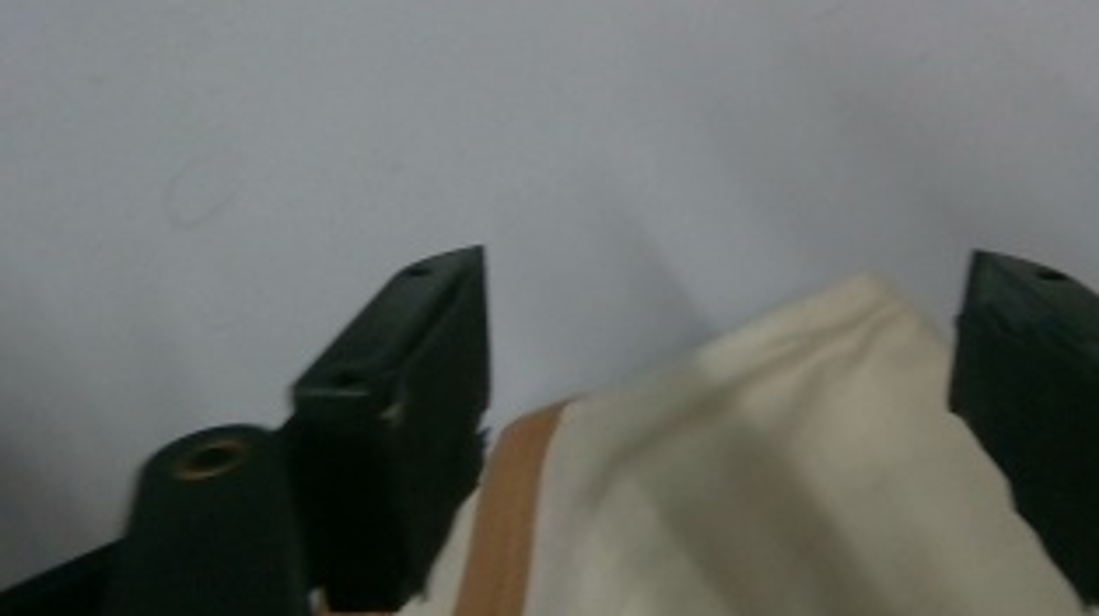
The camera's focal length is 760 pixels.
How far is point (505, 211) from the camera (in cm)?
17.5
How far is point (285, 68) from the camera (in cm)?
20.8
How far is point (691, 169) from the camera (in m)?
0.173
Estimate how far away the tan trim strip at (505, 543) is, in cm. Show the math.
Real size: about 1.0 cm
Endpoints: (475, 536), (529, 550)
Size in pixels = sqrt((529 - 475)^2 + (550 - 536)^2) = 56 px
Distance from the camera = focal length * real size / size in pixels = 760 * 1.0 / 56 = 13.6 cm
